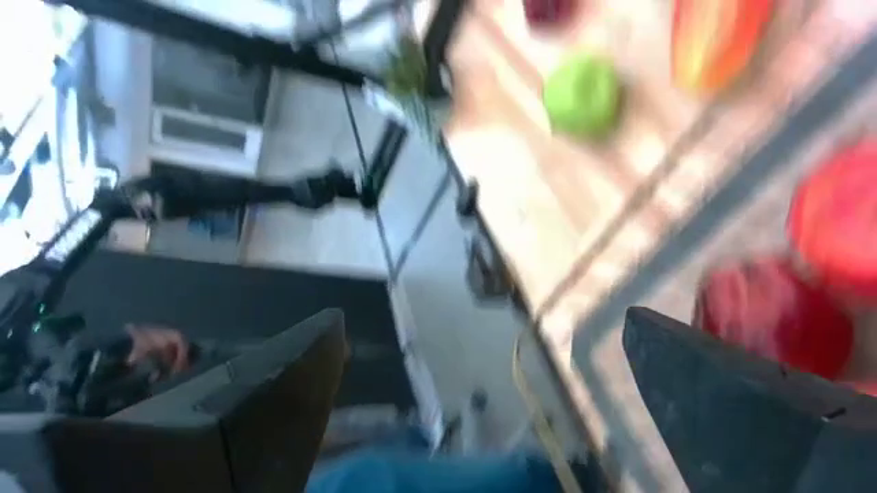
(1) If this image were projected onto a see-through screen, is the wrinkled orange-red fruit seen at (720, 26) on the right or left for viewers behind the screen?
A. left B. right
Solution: A.
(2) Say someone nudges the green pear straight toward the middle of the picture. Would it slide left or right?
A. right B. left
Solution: B.
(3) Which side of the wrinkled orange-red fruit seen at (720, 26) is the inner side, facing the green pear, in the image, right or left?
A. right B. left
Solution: B.
